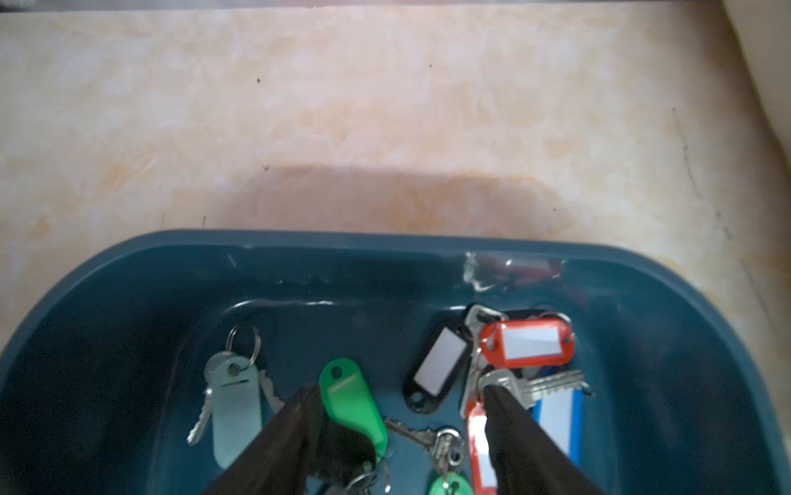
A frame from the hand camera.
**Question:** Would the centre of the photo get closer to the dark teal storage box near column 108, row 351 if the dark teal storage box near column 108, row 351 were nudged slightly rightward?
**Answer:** yes

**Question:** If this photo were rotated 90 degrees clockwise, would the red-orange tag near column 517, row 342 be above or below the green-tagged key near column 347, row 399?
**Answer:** below

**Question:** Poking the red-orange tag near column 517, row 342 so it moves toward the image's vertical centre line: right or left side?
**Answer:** right

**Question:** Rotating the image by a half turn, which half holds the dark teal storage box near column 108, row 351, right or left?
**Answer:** right

